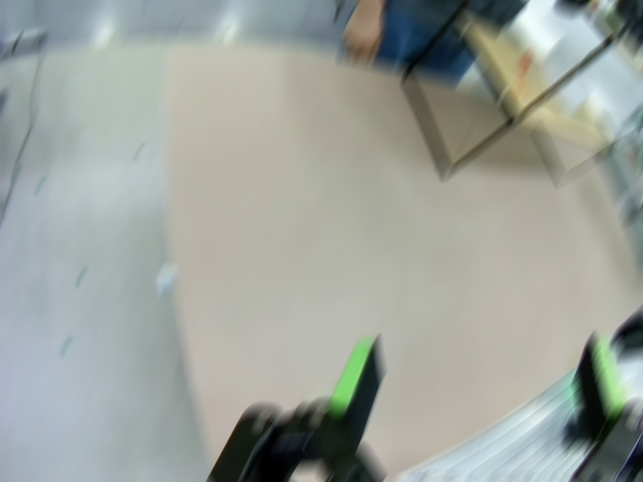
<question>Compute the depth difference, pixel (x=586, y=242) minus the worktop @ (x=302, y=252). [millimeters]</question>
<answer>296 millimetres.</answer>
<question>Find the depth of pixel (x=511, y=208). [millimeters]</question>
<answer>646 millimetres.</answer>
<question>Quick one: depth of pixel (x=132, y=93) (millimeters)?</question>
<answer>1181 millimetres.</answer>
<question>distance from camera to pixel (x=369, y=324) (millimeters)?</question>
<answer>446 millimetres.</answer>
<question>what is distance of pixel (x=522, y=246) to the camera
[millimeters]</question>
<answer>624 millimetres.</answer>
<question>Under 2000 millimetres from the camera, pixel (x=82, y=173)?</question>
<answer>Yes.</answer>
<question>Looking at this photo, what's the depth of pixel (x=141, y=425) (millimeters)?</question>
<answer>860 millimetres.</answer>
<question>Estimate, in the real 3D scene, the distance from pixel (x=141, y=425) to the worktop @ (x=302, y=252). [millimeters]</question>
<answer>808 millimetres.</answer>
